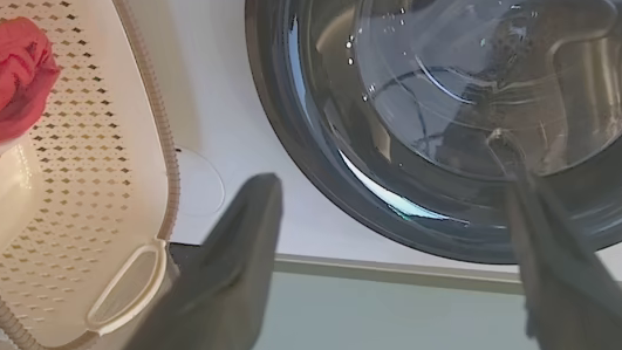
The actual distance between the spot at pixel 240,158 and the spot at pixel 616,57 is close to 42.8 centimeters.
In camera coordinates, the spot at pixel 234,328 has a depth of 8.8 centimeters.
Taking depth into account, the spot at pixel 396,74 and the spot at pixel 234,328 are 51.7 centimeters apart.
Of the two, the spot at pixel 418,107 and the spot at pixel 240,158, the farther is the spot at pixel 240,158.
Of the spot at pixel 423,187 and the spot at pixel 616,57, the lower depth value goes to the spot at pixel 616,57.
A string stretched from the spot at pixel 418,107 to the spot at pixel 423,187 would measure 8.8 centimeters.
